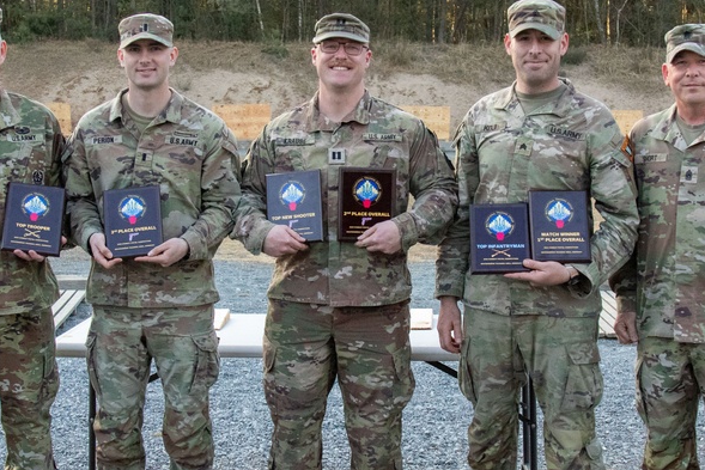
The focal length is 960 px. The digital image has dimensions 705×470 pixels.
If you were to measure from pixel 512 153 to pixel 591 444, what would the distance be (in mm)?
1181

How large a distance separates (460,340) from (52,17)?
38.9 meters

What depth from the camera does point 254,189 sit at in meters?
4.11

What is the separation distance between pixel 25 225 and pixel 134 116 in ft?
2.04

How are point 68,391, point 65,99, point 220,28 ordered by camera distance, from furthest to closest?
point 220,28, point 65,99, point 68,391

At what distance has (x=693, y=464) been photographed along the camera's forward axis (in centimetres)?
376

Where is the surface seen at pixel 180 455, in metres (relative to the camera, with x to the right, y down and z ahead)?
(-0.70, 0.89, 3.88)

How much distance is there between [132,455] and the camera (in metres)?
3.89

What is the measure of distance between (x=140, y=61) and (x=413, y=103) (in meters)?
29.5

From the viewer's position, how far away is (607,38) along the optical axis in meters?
40.6

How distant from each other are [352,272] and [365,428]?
2.13 ft

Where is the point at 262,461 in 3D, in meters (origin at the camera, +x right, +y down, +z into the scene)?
(-0.47, 1.19, 5.04)

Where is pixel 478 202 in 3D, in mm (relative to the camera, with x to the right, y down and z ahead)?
(511, -131, 3886)

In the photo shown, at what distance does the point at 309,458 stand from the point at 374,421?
32cm

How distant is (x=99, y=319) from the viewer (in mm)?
3930

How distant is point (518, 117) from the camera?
383 cm

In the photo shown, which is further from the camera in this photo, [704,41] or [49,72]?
[49,72]

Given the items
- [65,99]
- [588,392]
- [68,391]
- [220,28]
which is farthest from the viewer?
[220,28]

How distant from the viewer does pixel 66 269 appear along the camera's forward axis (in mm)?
10534

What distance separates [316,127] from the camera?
3989mm

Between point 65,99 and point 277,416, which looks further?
point 65,99

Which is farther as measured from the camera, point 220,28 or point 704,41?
point 220,28

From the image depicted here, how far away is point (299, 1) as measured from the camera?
38.6m
